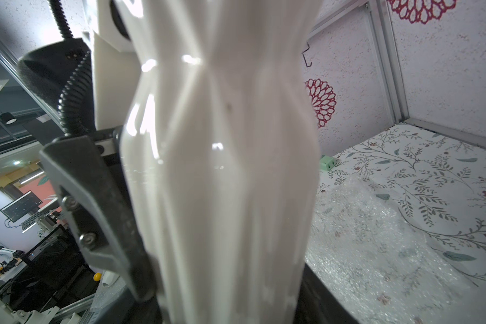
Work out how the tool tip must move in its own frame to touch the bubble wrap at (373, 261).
Right by 26.8 cm, then down by 21.7 cm, then forward by 15.8 cm.
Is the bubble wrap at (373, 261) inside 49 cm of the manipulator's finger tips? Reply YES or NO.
YES.
